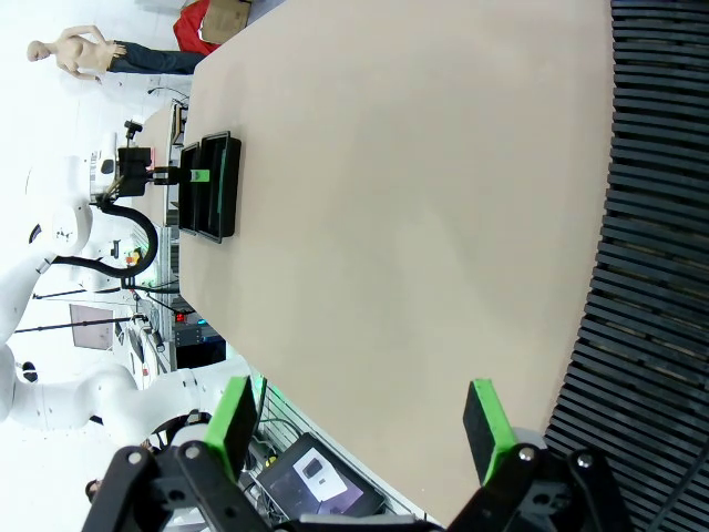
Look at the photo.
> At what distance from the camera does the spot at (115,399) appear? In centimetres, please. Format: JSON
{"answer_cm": 74.0}
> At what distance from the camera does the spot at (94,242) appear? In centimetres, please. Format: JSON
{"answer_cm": 245.1}
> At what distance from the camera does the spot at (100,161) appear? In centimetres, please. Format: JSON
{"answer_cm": 54.2}
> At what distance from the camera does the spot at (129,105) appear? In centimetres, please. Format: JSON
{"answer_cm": 283.6}
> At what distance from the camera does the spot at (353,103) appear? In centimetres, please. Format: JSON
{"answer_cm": 40.0}
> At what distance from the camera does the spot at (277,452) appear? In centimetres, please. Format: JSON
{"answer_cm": 89.6}
